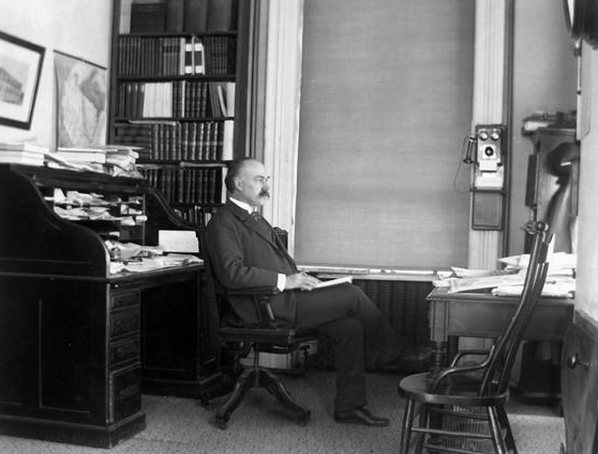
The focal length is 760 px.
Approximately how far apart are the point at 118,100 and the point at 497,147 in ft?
7.88

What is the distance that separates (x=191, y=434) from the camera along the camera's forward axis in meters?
3.42

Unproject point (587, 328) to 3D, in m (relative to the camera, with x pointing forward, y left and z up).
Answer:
(1.98, -0.76, -0.27)

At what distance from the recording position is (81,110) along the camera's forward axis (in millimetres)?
4554

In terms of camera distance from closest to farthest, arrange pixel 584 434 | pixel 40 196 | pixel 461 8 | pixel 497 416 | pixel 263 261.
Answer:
pixel 584 434 → pixel 497 416 → pixel 40 196 → pixel 263 261 → pixel 461 8

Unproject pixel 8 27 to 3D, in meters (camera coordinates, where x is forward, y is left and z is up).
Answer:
(3.85, 1.48, 1.02)

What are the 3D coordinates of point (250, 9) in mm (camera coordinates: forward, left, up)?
(4806, 310, 1383)

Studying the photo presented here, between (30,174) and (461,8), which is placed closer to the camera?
(30,174)

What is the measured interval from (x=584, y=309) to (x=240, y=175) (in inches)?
82.5

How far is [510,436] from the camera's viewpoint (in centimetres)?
261

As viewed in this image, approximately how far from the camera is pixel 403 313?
474 centimetres

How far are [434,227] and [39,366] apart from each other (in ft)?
8.41

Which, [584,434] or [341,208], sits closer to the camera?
[584,434]

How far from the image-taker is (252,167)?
390cm

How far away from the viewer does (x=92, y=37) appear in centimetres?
468

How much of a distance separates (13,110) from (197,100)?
1201 millimetres

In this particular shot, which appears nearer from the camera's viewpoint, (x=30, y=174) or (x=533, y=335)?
(x=533, y=335)

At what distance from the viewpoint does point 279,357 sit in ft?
15.5

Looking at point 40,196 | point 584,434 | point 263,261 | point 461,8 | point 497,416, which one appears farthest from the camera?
point 461,8

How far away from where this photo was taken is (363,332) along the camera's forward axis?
12.7 ft

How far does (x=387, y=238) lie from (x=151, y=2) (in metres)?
2.17

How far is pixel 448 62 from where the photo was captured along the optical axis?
4.75 meters

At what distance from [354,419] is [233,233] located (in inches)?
41.8
